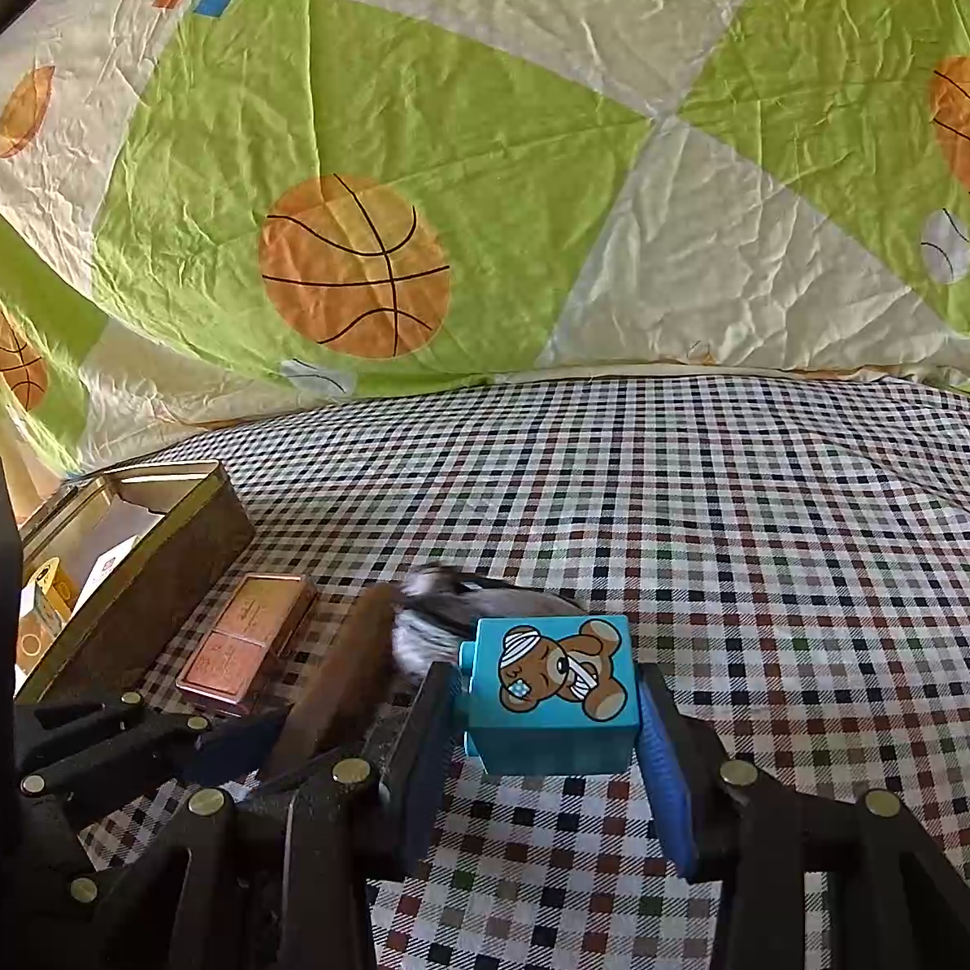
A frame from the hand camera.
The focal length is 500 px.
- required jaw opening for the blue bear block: 0.039 meters
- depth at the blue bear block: 0.110 meters
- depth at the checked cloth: 0.206 meters
